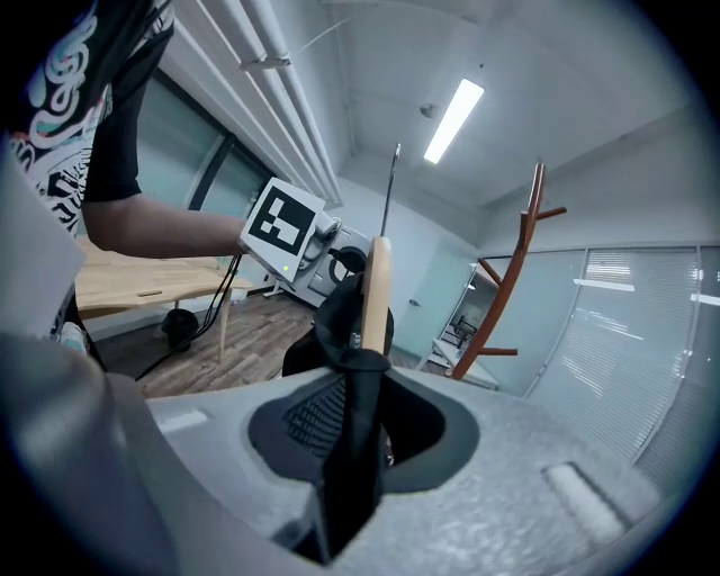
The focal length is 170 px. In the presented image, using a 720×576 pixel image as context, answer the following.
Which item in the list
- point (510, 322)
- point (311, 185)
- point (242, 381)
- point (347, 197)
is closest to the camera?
point (242, 381)

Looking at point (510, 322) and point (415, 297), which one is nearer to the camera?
point (510, 322)

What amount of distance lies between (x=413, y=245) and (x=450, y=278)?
3.033 ft

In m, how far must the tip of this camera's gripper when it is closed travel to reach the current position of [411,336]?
3.260

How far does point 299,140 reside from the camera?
1.237m

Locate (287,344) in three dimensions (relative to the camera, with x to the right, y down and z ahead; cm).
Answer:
(-88.0, 70.0, 184.3)

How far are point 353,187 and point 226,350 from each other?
3077mm

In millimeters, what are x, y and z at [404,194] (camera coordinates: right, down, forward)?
(759, -1653, 2828)

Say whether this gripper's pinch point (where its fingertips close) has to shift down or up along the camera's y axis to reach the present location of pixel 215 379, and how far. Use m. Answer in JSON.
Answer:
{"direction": "down", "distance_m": 0.668}

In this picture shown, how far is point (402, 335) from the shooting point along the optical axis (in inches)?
121.93

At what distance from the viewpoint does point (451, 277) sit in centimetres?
294.0

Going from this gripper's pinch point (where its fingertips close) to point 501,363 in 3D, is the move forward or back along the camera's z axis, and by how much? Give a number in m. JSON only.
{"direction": "forward", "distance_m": 1.438}

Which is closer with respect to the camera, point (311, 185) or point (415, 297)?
point (311, 185)

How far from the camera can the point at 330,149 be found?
218.0 cm

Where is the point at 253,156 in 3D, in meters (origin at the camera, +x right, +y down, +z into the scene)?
(-1.217, -1.435, 1.443)

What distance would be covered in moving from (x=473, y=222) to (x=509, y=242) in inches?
35.49

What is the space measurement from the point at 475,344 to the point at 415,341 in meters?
2.975

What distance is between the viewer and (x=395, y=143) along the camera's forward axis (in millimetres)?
2303

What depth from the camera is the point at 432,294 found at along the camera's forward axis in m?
2.984

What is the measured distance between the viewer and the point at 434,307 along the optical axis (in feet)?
9.864

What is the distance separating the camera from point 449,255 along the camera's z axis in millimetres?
2903

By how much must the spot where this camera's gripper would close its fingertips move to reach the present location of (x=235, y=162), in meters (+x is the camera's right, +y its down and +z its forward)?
(-1.333, -1.350, 1.210)

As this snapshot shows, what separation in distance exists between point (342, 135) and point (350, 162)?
2.039ft

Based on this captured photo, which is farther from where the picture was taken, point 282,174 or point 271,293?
point 271,293

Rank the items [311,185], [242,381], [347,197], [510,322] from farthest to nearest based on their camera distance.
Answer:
1. [347,197]
2. [311,185]
3. [510,322]
4. [242,381]

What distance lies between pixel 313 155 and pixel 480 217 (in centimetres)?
310.2

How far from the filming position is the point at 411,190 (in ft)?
9.238
